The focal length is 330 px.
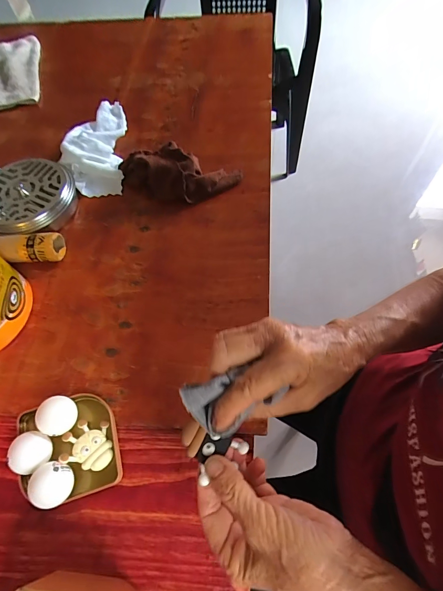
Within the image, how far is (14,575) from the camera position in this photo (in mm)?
307

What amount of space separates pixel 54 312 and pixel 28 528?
0.233 metres

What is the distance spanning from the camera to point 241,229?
0.476 m

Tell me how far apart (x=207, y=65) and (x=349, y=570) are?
2.664 feet

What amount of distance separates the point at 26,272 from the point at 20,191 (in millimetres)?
123

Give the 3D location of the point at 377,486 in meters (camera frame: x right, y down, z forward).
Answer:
(0.153, 0.187, 0.327)

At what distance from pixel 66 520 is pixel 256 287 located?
1.055ft

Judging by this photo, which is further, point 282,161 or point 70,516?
point 282,161

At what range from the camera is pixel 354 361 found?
25.9 cm

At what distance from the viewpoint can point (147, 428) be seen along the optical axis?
36.4cm

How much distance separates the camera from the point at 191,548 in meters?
0.311

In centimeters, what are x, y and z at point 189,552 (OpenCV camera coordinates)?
(-2.9, 23.8, 30.9)

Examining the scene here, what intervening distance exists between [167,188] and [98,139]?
0.159 m

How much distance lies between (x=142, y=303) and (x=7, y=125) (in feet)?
1.492

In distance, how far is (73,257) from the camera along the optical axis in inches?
18.68

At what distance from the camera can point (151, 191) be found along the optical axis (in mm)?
498

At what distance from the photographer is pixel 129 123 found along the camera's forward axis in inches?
23.46

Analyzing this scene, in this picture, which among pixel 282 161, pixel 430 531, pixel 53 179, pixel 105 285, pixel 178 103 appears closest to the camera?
pixel 430 531

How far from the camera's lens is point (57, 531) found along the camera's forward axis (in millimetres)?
321

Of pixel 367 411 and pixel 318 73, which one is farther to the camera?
pixel 318 73

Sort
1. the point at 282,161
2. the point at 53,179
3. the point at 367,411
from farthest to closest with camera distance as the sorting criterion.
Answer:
the point at 282,161, the point at 53,179, the point at 367,411

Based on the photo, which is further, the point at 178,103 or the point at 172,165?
the point at 178,103

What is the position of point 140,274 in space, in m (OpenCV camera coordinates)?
(-0.110, -0.029, 0.451)
